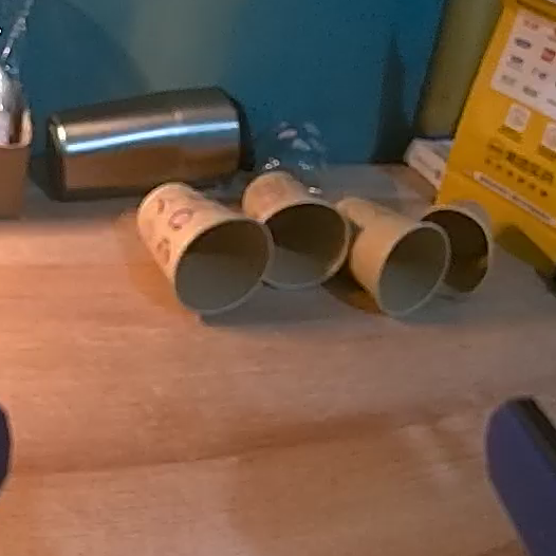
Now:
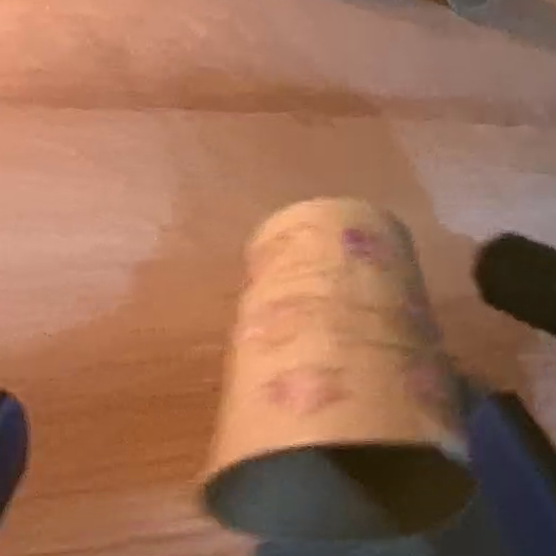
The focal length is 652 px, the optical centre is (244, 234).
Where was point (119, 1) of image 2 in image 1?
[91, 372]
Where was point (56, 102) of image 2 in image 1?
[45, 467]
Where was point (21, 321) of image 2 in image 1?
out of view
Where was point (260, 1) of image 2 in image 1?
[210, 353]
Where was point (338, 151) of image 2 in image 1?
[278, 481]
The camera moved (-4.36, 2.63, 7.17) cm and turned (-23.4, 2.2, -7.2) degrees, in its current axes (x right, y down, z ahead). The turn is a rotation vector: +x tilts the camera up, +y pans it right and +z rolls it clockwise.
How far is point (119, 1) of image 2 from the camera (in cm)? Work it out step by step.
Same point in image 1: (91, 372)
Lens distortion: too large to triangulate
Depth by eye ≈ 28.9 cm
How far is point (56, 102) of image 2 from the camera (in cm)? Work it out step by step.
Same point in image 1: (45, 467)
Lens distortion: too large to triangulate
Depth by eye ≈ 24.1 cm
